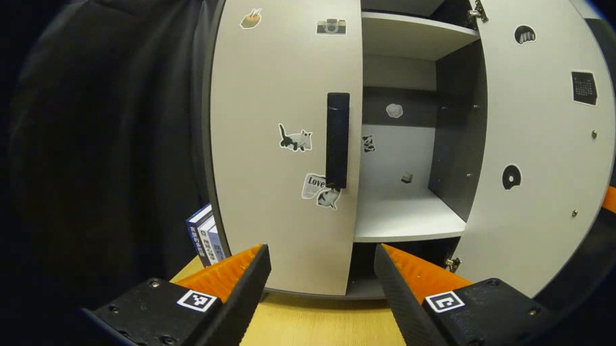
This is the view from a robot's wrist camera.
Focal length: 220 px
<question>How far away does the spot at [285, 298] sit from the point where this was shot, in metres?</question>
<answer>The estimated depth of the spot at [285, 298] from the camera is 0.569 m.</answer>
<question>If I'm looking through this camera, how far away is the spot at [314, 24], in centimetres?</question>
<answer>The distance from the camera to the spot at [314, 24] is 26.3 cm.</answer>
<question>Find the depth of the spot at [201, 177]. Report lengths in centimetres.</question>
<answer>The range from the camera to the spot at [201, 177] is 93.6 cm.</answer>
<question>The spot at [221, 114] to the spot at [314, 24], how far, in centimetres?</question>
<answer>Measured in 3D, the distance from the spot at [221, 114] to the spot at [314, 24] is 22.9 cm.</answer>
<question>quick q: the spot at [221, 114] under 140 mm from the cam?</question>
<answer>No</answer>
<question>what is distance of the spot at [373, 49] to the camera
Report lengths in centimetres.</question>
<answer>Measured from the camera, the spot at [373, 49] is 44.9 cm away.</answer>
